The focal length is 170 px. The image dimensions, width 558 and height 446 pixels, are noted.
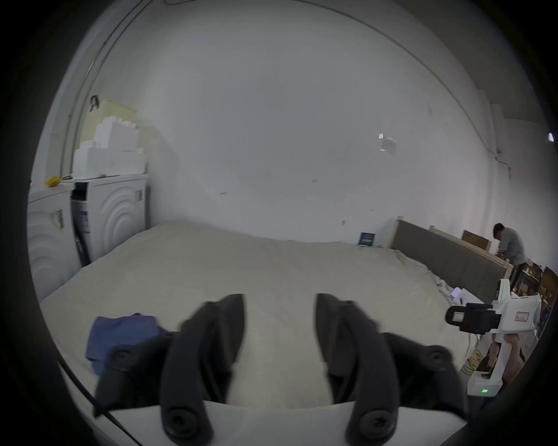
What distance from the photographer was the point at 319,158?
116.9 cm

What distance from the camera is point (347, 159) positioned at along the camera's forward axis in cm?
120.0

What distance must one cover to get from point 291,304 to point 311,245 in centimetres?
68.3

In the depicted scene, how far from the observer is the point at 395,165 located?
127.8cm

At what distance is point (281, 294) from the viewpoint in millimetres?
579

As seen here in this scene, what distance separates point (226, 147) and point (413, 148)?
6.025 ft

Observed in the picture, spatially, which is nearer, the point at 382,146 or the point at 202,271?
the point at 202,271

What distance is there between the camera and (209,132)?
1.00 metres

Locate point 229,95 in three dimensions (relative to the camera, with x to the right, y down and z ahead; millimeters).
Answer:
(-366, -947, 938)

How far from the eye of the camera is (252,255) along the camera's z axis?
85.6 cm

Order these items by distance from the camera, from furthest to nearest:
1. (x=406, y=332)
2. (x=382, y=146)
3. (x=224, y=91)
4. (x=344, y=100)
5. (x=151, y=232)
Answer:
1. (x=382, y=146)
2. (x=344, y=100)
3. (x=224, y=91)
4. (x=151, y=232)
5. (x=406, y=332)

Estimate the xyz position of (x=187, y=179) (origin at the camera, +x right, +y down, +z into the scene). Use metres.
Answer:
(-0.672, -0.321, 1.065)

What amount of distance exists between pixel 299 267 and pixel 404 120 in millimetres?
1810

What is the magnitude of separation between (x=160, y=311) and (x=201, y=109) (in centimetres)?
126.5

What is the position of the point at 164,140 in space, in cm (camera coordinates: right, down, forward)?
(-87.5, -63.2, 95.1)

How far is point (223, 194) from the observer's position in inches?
44.59

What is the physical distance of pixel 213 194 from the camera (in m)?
1.12

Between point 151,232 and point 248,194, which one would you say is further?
point 248,194

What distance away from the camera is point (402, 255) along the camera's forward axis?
109.9 cm

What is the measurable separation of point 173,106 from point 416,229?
2223 mm

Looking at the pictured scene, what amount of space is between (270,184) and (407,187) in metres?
1.41

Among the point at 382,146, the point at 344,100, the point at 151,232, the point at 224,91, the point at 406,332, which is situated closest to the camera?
the point at 406,332

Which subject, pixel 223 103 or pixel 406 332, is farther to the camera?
pixel 223 103
